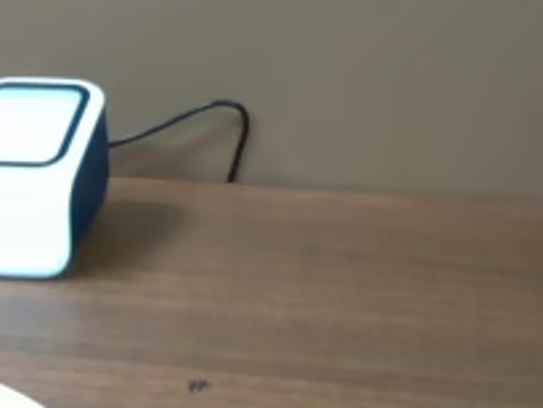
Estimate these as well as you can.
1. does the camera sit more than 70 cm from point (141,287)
No
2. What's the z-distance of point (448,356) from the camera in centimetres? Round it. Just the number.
44
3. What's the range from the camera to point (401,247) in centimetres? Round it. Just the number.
55
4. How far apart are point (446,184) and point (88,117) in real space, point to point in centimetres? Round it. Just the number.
26
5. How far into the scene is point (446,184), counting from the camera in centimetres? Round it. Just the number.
62
